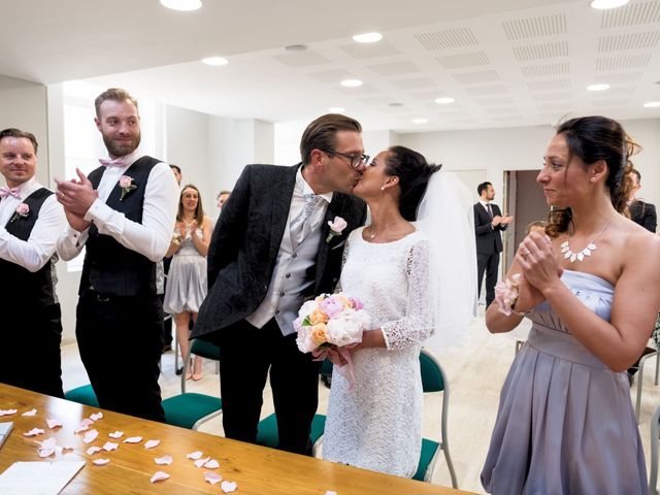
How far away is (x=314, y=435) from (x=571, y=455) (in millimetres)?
1202

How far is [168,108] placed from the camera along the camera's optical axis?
7.80m

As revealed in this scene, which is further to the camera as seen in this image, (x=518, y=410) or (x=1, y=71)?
(x=1, y=71)

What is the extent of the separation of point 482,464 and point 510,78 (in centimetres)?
465

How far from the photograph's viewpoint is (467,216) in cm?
188

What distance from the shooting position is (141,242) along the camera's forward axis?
193 centimetres

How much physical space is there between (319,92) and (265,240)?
5.20m

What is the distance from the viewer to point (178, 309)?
470cm

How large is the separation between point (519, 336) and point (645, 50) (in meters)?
4.35

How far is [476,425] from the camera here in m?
3.74

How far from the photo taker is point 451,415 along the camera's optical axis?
155 inches

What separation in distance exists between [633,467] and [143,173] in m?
1.96

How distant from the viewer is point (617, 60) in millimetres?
5371

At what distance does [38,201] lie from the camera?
8.63 feet

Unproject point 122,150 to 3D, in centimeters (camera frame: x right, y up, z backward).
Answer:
(-86, 40, -213)

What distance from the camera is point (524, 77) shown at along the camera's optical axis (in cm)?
606

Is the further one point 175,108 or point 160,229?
point 175,108

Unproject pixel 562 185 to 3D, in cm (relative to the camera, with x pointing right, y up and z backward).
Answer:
(65, 17, -144)

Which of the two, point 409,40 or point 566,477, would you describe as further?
point 409,40

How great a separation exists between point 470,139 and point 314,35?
7306mm

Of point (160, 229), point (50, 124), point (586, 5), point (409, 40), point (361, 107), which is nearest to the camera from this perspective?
point (160, 229)

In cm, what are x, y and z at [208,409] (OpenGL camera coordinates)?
(-60, -81, -255)

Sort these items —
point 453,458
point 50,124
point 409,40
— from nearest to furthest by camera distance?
1. point 453,458
2. point 409,40
3. point 50,124
